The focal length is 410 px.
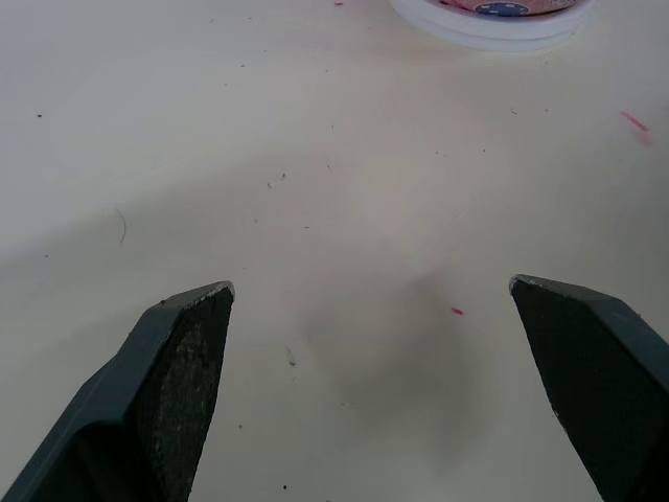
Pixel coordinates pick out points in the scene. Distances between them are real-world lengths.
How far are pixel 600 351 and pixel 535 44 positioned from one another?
0.193 meters

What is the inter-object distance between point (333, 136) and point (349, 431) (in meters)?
0.109

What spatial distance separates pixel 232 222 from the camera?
14.1cm

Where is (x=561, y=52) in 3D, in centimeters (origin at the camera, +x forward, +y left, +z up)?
(20.6, -11.3, 9.9)

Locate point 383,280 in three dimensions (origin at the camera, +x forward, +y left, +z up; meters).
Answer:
(0.132, -0.015, -0.009)

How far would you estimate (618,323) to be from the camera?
0.069m

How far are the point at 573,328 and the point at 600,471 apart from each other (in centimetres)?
2.4

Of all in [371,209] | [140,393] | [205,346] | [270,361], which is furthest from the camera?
[371,209]

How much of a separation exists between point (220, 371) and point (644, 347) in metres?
0.078

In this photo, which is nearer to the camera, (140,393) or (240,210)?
(140,393)

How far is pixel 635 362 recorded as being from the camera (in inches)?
2.45

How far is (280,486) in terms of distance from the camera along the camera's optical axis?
9.1 cm

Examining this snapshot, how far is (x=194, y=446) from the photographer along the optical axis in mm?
74

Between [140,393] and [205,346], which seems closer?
[140,393]

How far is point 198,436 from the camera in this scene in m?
0.075

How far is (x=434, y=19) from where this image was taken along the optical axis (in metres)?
0.213

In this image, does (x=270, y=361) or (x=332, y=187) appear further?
(x=332, y=187)

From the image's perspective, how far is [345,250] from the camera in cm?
13.7

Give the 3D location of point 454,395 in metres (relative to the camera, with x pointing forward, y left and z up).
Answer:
(0.112, -0.032, -0.039)

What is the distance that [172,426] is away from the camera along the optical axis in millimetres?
66

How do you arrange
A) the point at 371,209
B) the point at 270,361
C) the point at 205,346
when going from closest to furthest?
the point at 205,346
the point at 270,361
the point at 371,209

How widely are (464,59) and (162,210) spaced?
155mm
